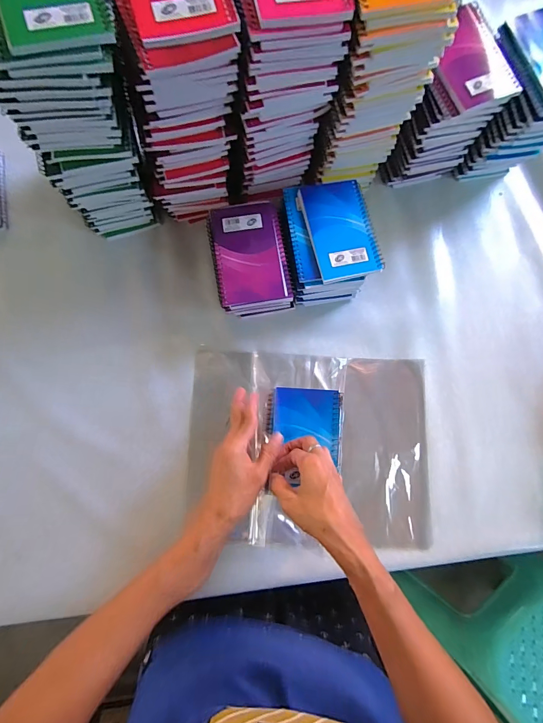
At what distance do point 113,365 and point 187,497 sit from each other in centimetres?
21.0

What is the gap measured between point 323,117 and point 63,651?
60.1cm

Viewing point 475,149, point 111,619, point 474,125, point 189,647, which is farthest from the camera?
point 475,149

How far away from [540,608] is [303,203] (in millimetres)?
877

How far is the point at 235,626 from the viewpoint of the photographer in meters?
0.460

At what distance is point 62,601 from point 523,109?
0.848m

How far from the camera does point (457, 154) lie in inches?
20.55

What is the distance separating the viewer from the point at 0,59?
0.279m

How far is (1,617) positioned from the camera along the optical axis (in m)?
0.444

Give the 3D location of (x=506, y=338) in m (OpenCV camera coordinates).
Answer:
(0.356, -0.035, 0.540)

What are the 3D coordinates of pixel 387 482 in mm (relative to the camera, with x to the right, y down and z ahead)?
(158, 165, 487)

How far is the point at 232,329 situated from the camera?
0.513 m

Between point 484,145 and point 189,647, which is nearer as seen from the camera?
point 189,647

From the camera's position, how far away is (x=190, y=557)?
34.6 centimetres

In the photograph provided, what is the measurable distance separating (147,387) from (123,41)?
37.2cm

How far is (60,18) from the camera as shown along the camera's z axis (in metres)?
0.285

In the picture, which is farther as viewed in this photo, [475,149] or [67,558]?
[475,149]

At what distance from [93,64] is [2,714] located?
52.6 cm

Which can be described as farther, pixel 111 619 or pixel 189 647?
pixel 189 647

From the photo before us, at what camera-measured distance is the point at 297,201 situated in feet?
1.560

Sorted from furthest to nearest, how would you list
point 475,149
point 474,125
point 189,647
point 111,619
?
point 475,149 > point 474,125 > point 189,647 > point 111,619

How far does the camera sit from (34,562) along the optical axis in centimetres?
46.5

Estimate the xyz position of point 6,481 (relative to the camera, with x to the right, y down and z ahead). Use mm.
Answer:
(-357, 162, 480)
